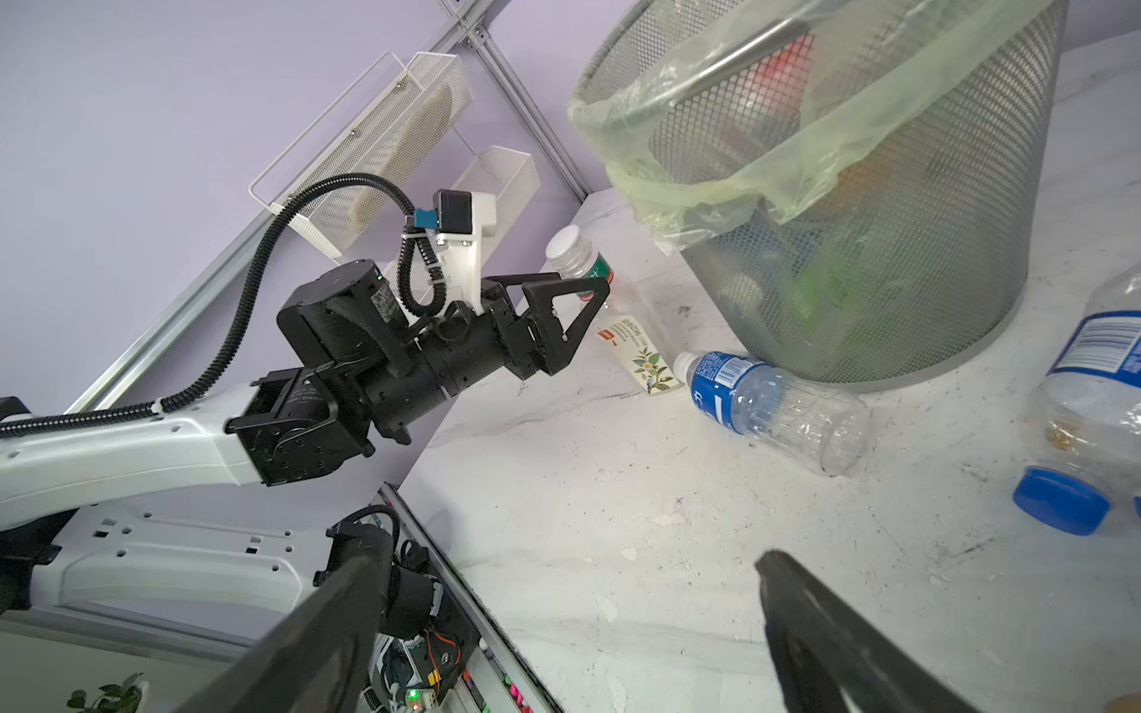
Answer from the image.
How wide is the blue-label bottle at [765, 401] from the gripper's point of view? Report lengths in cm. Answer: Roughly 5.8 centimeters.
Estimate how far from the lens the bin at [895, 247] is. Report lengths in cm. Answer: Roughly 22.7 centimeters.
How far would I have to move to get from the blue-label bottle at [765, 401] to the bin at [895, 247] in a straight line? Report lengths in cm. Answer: Roughly 13.2 centimeters.
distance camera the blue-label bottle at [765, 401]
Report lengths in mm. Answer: Roughly 316 millimeters.
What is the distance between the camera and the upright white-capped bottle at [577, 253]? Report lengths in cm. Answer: Roughly 35.3 centimeters.
